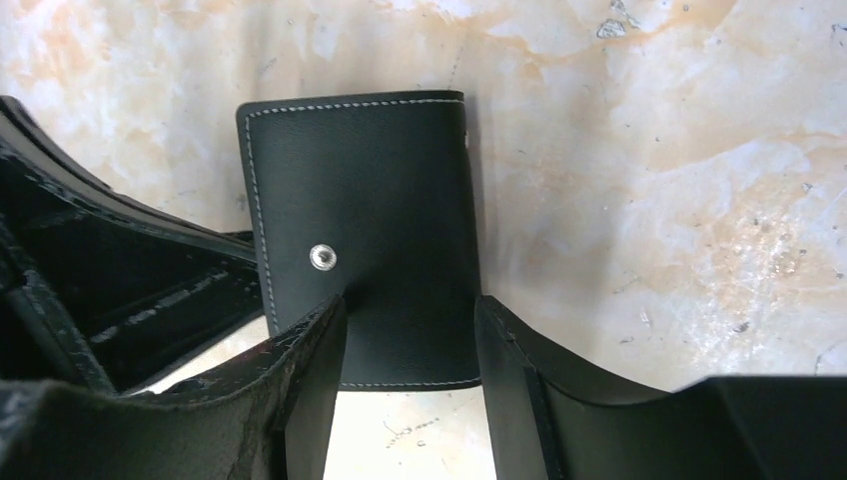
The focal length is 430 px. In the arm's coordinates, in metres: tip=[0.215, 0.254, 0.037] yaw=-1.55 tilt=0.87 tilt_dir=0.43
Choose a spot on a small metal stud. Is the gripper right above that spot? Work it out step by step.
Small metal stud: at (322, 255)
Where the gripper would land: (414, 301)
Error right in the picture ≈ -0.030 m
Error up in the picture ≈ 0.016 m
Picture right, in the arm's axes = (cos(yaw), sin(yaw)) = (cos(-1.55), sin(-1.55)) = (0.021, -1.000)
Picture up, in the arm's axes = (-sin(yaw), cos(yaw)) = (1.000, 0.021)
Move = error right · picture right + error up · picture up = -0.030 · (0.021, -1.000) + 0.016 · (1.000, 0.021) = (0.015, 0.030) m
Target = tip + move = (0.215, 0.254) + (0.015, 0.030) = (0.230, 0.284) m
Distance to move = √(0.015² + 0.030²) = 0.034 m
Lined up (within 0.02 m)? 0.034 ≥ 0.02, so no
